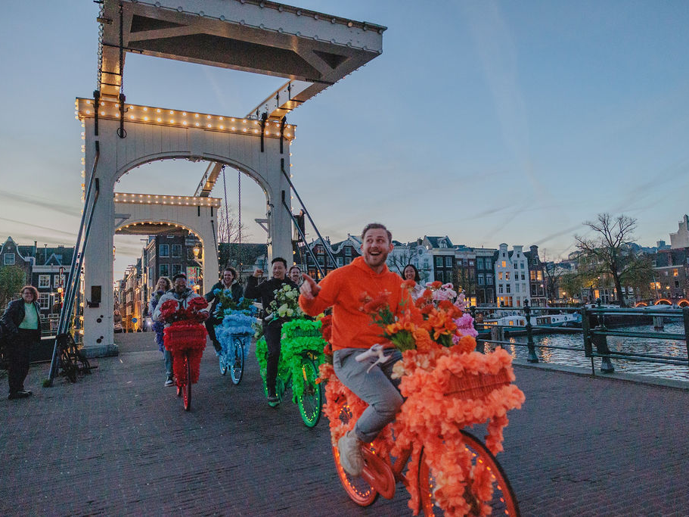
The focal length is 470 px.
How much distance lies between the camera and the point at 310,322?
5256mm

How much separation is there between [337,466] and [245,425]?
2.10 metres

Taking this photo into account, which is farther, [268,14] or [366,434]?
[268,14]

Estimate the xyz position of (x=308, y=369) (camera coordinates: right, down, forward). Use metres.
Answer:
(-0.40, 1.21, 5.10)

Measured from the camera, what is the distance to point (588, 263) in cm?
4851

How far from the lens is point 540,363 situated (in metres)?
8.53

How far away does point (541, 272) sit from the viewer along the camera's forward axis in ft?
236

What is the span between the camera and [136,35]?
380 inches

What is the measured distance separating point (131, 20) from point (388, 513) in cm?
990

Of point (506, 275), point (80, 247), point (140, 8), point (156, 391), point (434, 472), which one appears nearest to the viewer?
point (434, 472)

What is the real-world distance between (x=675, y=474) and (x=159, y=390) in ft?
21.8

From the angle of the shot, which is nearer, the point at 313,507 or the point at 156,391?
the point at 313,507

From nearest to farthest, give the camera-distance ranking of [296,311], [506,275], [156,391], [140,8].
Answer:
[296,311], [156,391], [140,8], [506,275]

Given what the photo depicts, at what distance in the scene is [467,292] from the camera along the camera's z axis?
197ft

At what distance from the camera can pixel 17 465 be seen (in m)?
4.09

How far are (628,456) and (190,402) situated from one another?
473cm

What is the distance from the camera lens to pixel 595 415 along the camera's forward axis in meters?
4.92

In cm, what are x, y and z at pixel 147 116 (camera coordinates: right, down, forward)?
(-525, -378, 1248)

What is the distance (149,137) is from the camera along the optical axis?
12592 mm

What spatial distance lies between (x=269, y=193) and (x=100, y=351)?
20.2ft

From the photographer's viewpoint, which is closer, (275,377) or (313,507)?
(313,507)

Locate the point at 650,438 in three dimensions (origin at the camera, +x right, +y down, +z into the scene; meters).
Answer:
(2.70, 1.59, 4.07)

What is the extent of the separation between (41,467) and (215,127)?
10811mm
